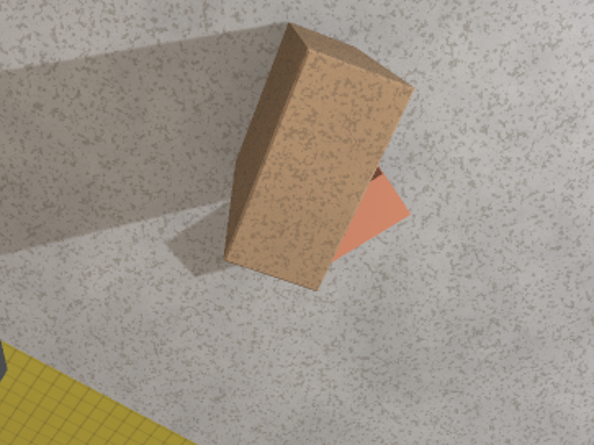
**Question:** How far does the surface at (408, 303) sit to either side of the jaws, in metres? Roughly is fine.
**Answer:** Should be 0.07 m to the right.

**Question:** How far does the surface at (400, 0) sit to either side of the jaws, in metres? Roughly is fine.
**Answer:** Should be 0.05 m to the right.

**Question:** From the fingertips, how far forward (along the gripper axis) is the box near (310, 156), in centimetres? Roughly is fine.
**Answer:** 6 cm in the pointing direction.

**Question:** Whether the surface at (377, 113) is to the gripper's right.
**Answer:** Yes

